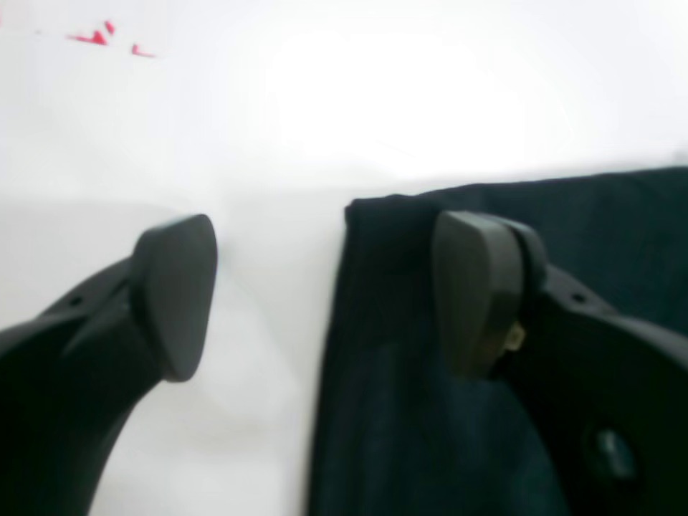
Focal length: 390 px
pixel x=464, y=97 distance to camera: 147 mm
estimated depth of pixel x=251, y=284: 132 mm
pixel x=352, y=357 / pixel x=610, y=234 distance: 93 mm
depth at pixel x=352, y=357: 130 mm
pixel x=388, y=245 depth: 132 mm
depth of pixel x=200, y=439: 125 mm
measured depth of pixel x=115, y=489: 120 mm
